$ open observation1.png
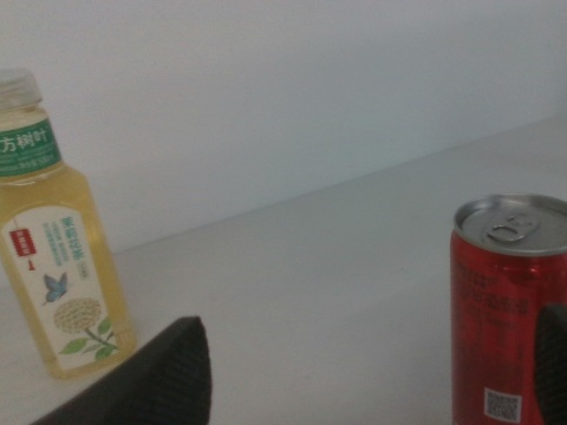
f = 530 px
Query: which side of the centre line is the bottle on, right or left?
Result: left
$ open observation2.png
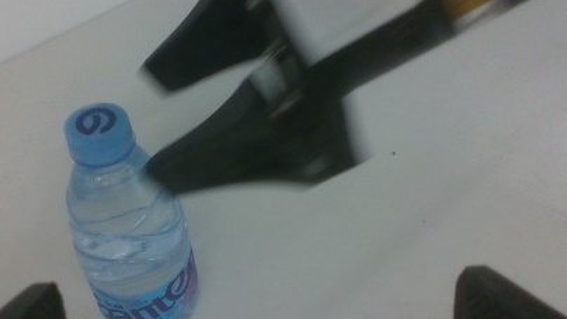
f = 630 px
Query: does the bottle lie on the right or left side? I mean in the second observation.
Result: left
